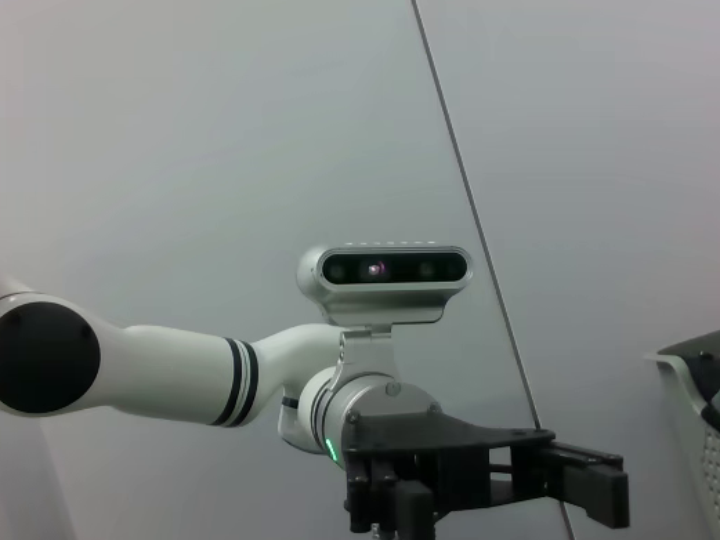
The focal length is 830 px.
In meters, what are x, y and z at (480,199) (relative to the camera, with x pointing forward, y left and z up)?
(0.720, -0.103, 0.060)

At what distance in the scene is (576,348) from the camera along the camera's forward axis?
2.354 ft

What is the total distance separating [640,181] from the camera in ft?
2.351

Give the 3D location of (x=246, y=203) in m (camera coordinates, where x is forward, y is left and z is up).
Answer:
(0.725, 0.098, 0.057)

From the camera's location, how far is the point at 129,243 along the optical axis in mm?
728

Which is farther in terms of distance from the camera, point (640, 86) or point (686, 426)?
point (640, 86)

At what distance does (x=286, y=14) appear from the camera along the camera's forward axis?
28.50 inches

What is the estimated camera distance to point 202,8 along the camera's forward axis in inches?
28.58

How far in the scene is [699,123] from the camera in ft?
2.348

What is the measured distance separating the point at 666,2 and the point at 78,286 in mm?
556

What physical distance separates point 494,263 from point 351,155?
15.4 centimetres

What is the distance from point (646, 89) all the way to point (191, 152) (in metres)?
0.390

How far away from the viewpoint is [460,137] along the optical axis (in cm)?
72.0

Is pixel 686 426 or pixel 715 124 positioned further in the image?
pixel 715 124

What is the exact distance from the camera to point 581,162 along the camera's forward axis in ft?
2.355

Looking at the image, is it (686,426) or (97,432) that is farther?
(97,432)

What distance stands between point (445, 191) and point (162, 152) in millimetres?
246

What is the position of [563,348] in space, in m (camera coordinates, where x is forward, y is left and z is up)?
(0.718, -0.174, -0.068)

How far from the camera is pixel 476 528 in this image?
0.718 m

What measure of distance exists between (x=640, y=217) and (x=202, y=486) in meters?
0.442

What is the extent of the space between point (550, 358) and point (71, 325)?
41.4 cm
